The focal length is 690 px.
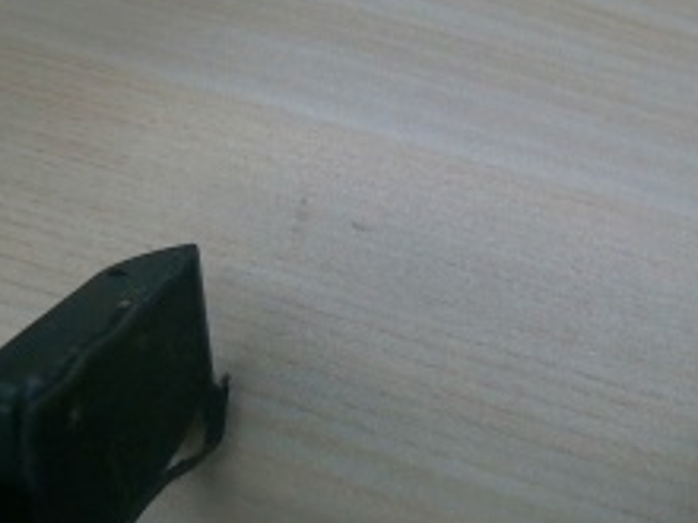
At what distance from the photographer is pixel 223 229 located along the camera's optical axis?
0.12 metres

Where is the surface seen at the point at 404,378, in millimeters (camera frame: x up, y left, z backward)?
(-18, -9, -105)

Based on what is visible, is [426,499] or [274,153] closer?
[426,499]

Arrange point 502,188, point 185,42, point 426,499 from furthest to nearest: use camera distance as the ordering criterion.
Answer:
point 185,42 > point 502,188 > point 426,499

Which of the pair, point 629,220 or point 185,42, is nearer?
point 629,220

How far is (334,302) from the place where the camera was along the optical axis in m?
0.11

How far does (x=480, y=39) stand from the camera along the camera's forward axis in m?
0.13

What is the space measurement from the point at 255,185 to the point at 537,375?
2.26 inches

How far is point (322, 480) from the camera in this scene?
0.10 metres

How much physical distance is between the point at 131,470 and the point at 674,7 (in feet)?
0.42

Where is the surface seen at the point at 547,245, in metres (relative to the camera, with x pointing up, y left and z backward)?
(0.003, -0.033, -0.111)

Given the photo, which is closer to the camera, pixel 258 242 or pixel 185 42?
pixel 258 242

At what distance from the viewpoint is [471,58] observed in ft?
0.43

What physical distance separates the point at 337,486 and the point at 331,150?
57 millimetres

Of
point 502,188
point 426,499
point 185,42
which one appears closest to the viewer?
point 426,499

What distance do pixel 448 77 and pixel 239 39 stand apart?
0.04 metres

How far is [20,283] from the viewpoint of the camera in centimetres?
11.9

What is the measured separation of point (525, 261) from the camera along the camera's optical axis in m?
0.11

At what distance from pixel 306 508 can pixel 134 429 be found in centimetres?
3.6

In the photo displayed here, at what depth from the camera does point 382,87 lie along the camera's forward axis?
0.13m

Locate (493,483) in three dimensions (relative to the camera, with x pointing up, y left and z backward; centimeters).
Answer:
(-3.1, -2.0, -9.6)

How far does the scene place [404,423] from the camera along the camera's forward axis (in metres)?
0.10
